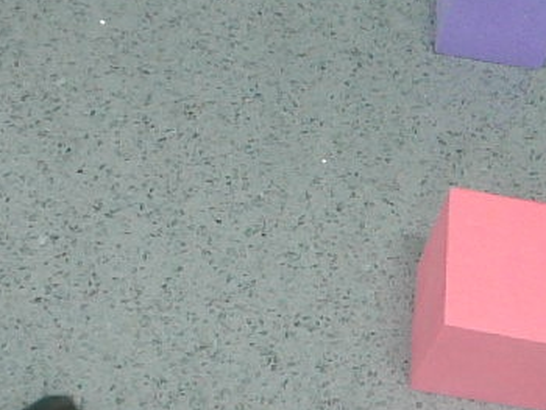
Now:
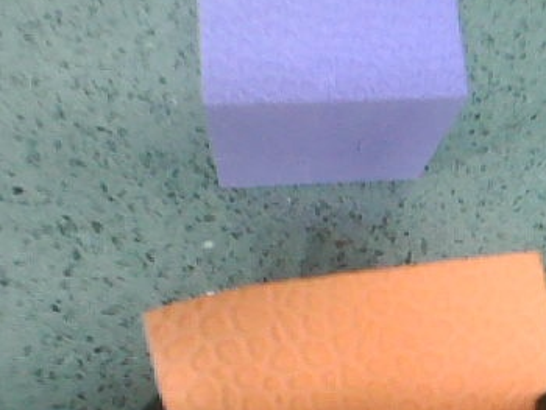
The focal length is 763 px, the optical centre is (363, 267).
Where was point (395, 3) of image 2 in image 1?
out of view
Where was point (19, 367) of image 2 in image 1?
[327, 102]
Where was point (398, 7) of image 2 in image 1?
out of view
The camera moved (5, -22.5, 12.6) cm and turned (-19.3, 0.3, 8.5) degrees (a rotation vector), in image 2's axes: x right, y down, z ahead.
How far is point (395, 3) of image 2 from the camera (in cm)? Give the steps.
In image 1: out of view, so can't triangulate
Depth by eye ≈ 17.5 cm
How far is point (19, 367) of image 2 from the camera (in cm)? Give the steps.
In image 1: (327, 102)
Lens distortion: small
Without the rotation = (327, 102) rotated by (19.3, -0.3, -8.5) degrees = (269, -191)
Disparity in y = -191 − 367 = -558 px
Pixels from centre = -191 − 267 = -458 px
Depth = (focal length × move down − pixels from centre × move ahead) ÷ disparity = (763 × (-22.5) − (-458) × 12.6) ÷ (-558) = (-17167.5 − (-5770.8)) ÷ (-558) = -11396.7 ÷ (-558) = 20.4 cm
